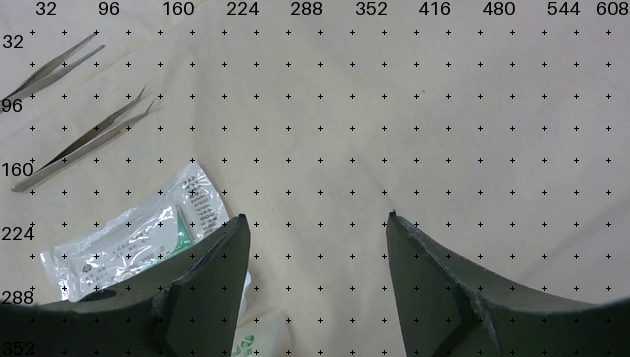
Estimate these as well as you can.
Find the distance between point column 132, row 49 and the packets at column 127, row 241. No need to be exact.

15 centimetres

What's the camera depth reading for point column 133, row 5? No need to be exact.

30 centimetres

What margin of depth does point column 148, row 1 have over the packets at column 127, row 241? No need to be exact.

4 centimetres

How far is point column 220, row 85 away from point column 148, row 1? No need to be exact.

10 centimetres

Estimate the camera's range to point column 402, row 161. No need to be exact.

26 centimetres

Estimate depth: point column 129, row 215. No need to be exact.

26 centimetres

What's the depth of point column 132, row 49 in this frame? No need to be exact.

29 centimetres

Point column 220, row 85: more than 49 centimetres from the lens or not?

nope

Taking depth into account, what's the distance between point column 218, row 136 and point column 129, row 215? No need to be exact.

8 centimetres

